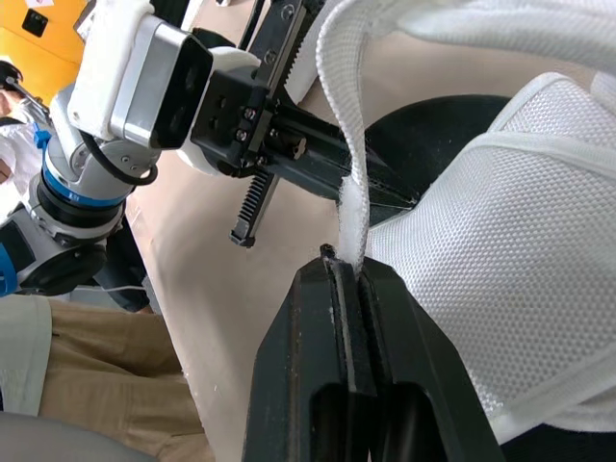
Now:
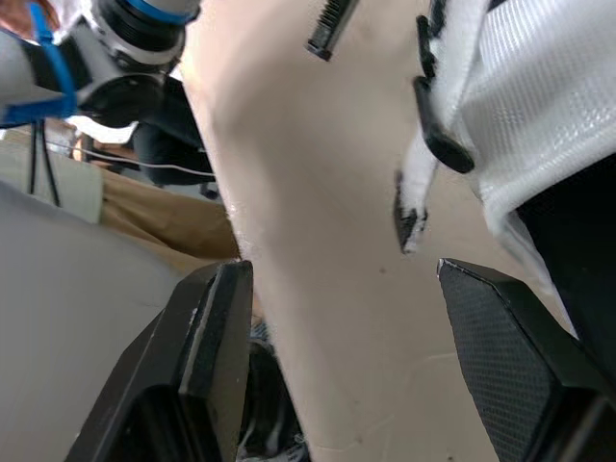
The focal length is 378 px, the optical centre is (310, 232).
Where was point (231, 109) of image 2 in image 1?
[175, 257]
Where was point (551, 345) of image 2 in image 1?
on the gripper
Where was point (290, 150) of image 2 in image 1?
[231, 305]
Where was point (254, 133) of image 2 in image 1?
[198, 284]
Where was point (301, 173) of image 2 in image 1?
[243, 331]
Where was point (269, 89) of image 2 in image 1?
[208, 241]
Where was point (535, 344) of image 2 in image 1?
on the gripper
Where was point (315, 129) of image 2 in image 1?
[251, 287]
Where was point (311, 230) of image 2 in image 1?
hidden
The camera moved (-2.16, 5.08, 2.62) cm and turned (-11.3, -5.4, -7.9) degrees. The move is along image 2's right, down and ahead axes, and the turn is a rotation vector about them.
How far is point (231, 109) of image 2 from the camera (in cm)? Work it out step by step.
In image 1: (175, 257)
Lens distortion: small
With the camera's turn undone = (175, 257) rotated by (11.3, 5.4, 7.9) degrees = (216, 167)
Disparity in y = 167 - 109 = 58 px
Pixels from centre = 167 - 232 = -65 px
Depth = (focal length * move down - pixels from centre * move ahead) / disparity = (378 * 5.08 - (-65) * 2.62) / 58 = (1920.24 - (-170.3)) / 58 = 2090.54 / 58 = 36.0 cm
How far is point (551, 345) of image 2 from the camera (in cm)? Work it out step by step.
In image 1: it moves with the camera, so can't triangulate
Estimated depth: about 6.3 cm
